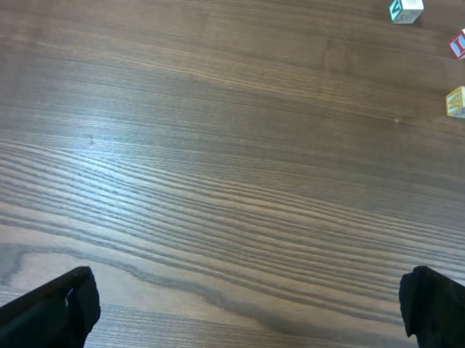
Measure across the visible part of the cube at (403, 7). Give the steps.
Physical span ≈ 4.2 cm
Edges: (390, 7), (422, 7)
Span in pixels = 422 − 390 = 32 px
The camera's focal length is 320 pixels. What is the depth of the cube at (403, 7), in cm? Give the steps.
Distance from the camera = focal length × physical span / span in pixels = 320 × 4.2 / 32 = 42.0 cm
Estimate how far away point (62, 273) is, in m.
0.333
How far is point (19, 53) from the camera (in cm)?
39.4
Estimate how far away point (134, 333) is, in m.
0.324
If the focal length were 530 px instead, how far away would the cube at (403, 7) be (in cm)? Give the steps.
Distance from the camera = focal length × physical span / span in pixels = 530 × 4.2 / 32 = 69.6 cm
